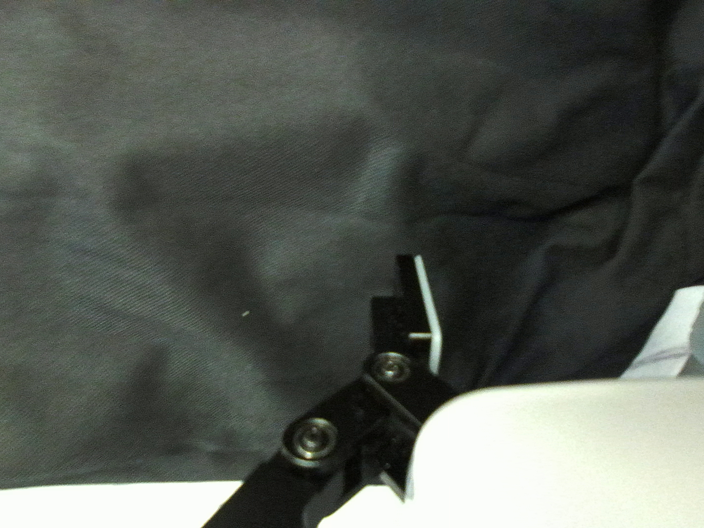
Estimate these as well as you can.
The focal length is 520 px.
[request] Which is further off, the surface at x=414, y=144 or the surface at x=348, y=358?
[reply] surface at x=348, y=358
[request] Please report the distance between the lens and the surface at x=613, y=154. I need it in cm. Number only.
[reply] 19.6
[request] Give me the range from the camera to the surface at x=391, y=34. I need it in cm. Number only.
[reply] 15.4
